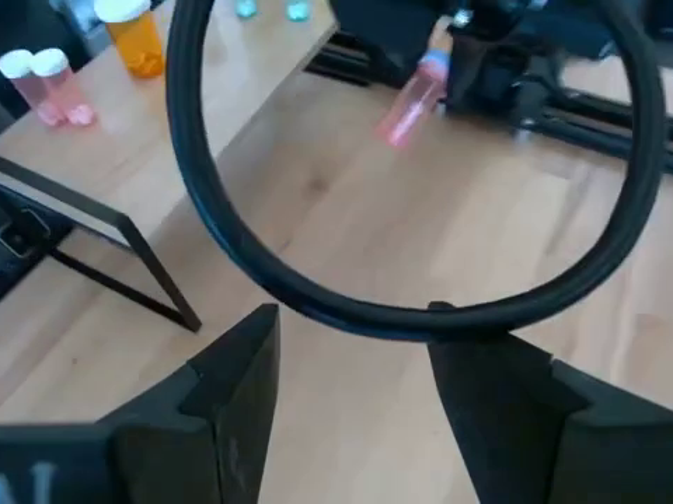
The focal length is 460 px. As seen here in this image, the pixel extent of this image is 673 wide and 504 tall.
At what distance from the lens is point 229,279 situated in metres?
0.468

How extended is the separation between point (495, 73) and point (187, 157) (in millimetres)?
534

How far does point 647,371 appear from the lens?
409 millimetres

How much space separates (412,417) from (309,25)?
39.5 centimetres

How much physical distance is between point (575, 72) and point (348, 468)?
1.950 feet

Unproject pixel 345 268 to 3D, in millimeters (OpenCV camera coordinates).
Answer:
(9, 17, 473)

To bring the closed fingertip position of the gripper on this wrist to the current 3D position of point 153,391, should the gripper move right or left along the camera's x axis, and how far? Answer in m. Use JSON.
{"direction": "left", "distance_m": 0.032}

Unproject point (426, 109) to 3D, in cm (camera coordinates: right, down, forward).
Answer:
(5.9, -9.3, 29.7)

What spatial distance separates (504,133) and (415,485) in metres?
0.424

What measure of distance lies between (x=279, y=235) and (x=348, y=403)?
19.6cm

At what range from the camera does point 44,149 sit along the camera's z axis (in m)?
0.372

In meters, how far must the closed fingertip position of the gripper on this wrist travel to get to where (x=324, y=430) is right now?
0.307

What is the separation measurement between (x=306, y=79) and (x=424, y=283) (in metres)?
0.362

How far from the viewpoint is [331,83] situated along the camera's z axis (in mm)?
640

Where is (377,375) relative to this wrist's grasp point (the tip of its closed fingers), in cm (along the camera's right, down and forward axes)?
(3.1, 9.4, 30.1)

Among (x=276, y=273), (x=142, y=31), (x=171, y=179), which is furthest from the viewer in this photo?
(x=142, y=31)

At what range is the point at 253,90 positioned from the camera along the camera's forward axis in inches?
16.16

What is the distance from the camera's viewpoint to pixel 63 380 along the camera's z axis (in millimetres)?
411

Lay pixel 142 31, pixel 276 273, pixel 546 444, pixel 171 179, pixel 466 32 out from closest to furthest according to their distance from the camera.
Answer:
pixel 546 444, pixel 276 273, pixel 466 32, pixel 171 179, pixel 142 31

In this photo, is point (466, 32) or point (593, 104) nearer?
point (466, 32)

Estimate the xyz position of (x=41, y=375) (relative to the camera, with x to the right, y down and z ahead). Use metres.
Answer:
(-0.280, 0.118, 0.413)

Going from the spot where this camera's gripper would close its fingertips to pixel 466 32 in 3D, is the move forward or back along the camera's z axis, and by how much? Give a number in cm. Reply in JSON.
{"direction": "forward", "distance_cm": 12.7}

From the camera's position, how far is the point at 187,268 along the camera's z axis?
477 mm

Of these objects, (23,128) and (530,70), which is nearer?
(23,128)

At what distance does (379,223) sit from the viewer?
1.654ft

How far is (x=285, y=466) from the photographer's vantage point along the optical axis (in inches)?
14.54

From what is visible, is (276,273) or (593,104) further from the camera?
(593,104)
